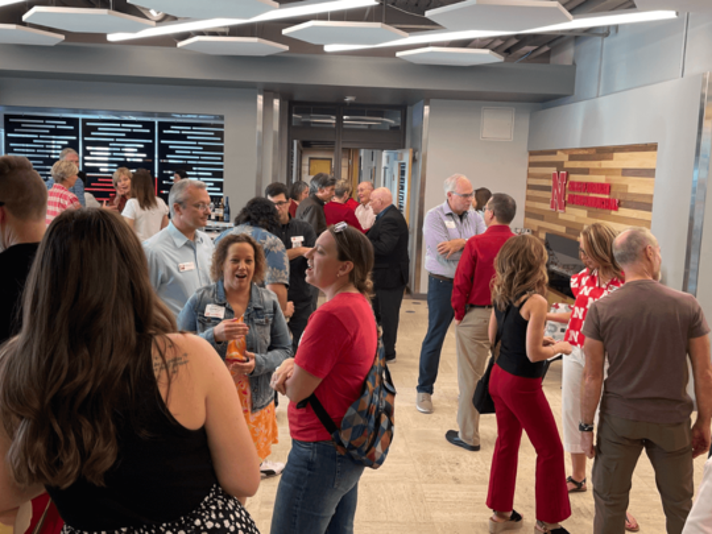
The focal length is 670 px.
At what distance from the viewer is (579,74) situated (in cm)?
809

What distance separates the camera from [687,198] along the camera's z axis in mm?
5192

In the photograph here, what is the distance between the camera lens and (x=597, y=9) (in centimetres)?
675

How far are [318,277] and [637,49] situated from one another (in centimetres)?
559

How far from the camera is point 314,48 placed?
9463mm

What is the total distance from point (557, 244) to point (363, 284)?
6.07 meters

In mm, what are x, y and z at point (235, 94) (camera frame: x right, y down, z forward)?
(-1687, -2412, 9250)

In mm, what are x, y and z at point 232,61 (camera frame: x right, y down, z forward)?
(-1522, -2537, 8169)

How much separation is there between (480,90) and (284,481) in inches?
277

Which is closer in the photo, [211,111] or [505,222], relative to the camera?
[505,222]

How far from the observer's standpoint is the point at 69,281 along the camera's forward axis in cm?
112

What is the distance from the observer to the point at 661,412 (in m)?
2.64

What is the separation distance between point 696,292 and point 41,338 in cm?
506

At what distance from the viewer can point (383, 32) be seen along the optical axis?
5.97m

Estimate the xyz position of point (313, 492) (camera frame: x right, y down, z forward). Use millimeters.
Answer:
(-137, 720, 2122)

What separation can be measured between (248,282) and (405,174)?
7352 mm

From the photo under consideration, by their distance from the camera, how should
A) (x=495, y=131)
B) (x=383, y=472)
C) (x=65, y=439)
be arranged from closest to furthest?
(x=65, y=439)
(x=383, y=472)
(x=495, y=131)

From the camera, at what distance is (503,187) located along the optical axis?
9.55m

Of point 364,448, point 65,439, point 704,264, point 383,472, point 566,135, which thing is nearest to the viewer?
point 65,439

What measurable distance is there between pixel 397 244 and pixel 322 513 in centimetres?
403

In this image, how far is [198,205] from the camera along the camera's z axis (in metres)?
3.37

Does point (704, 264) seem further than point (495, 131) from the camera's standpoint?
No
